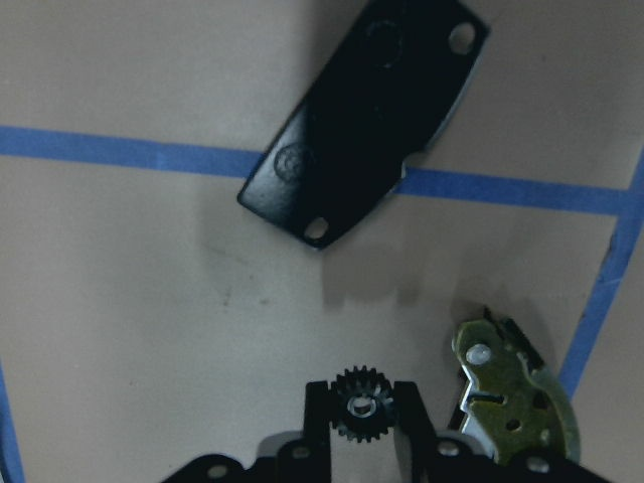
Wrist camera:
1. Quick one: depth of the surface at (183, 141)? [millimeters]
157 mm
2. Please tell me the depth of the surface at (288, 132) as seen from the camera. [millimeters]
148 mm
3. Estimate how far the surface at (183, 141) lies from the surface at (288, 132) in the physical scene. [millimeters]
37 mm
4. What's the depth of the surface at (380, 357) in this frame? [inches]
7.6 in
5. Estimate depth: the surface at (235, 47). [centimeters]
14.6 cm
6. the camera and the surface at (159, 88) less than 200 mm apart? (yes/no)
yes
